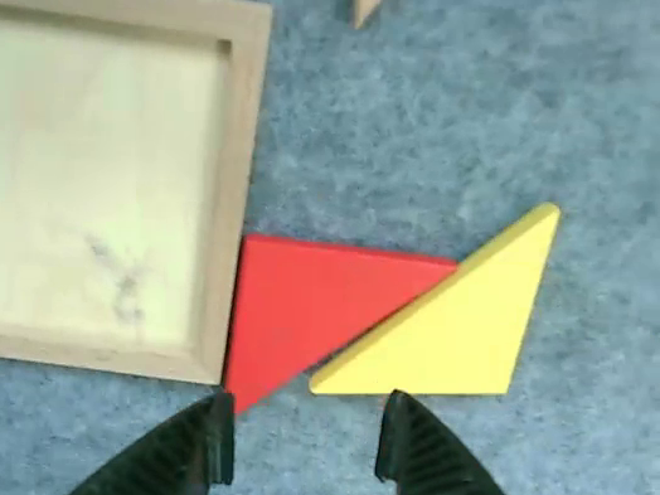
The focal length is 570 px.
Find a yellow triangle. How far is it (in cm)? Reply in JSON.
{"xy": [454, 340], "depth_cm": 18.8}
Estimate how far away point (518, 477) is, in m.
0.22
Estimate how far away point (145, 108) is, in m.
0.16
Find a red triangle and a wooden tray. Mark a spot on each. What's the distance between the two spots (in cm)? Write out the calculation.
Red triangle: at (309, 296), depth ≈ 18.5 cm
Wooden tray: at (53, 147), depth ≈ 17.2 cm
Offset across the image ≈ 9.0 cm
Depth offset = 18.5 − 17.2 = 1.3 cm
Total distance = √(offset across the image² + depth offset²) = √(9.0² + 1.3²) = 9.1 cm
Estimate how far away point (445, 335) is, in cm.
18.8
